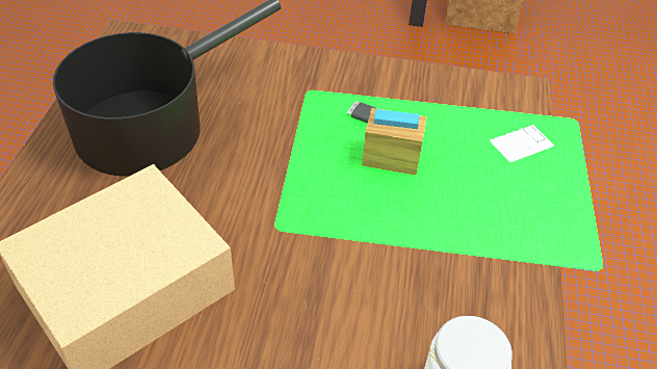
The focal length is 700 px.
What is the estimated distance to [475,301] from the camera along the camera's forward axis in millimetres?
898

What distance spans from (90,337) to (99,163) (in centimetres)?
33.2

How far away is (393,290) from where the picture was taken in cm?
90.5

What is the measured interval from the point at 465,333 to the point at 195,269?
12.23 inches

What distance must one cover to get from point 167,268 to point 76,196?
0.873 feet

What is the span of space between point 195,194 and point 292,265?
0.187 meters

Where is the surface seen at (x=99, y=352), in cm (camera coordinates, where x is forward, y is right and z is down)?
(78.2, -25.7, 18.8)

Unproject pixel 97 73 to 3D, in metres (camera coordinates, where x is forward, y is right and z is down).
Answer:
(1.091, -0.362, -0.174)

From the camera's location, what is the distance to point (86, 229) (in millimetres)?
842

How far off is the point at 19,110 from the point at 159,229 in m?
1.571

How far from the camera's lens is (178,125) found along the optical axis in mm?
1003

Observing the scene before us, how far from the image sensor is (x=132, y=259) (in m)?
0.814

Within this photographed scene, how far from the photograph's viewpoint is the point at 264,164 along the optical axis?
105.0 cm

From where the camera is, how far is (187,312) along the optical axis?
85.3 centimetres

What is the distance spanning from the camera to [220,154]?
106.2cm

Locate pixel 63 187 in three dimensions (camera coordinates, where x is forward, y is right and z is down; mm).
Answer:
(1004, -381, 5)

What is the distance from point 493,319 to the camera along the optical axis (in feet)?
2.891
